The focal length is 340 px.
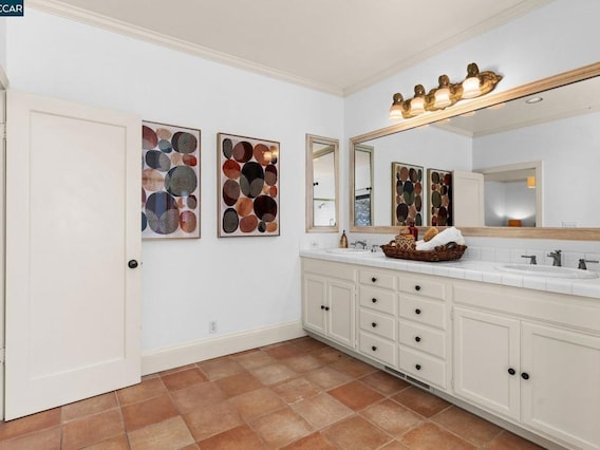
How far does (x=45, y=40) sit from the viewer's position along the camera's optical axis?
2290 mm

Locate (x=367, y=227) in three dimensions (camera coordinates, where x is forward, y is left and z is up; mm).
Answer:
(3527, -696, -27)

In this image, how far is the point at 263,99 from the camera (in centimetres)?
328

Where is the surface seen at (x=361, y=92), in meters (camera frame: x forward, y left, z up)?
(3.61, -0.66, 1.41)

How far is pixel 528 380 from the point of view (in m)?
1.80

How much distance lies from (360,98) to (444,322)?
96.7 inches

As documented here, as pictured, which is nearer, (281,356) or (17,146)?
(17,146)

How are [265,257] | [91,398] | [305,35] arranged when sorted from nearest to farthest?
[91,398] → [305,35] → [265,257]

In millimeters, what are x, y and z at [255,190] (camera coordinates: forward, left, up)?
(3173, 422, 323)

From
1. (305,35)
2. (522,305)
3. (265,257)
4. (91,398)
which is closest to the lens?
(522,305)

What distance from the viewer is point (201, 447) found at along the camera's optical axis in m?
1.81

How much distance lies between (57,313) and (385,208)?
9.14ft

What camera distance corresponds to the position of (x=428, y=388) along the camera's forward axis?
2.39 metres

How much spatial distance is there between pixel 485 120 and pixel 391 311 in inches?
63.4

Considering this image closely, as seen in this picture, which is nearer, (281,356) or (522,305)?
(522,305)

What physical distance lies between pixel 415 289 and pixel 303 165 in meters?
1.76

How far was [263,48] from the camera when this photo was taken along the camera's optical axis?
2.89m

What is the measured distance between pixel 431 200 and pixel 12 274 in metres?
3.09

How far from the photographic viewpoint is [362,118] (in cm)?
359

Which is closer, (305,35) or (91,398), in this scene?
(91,398)

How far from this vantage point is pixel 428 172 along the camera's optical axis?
2993 millimetres

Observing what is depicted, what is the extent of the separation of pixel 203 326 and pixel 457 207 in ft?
7.76

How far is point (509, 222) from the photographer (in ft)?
8.03
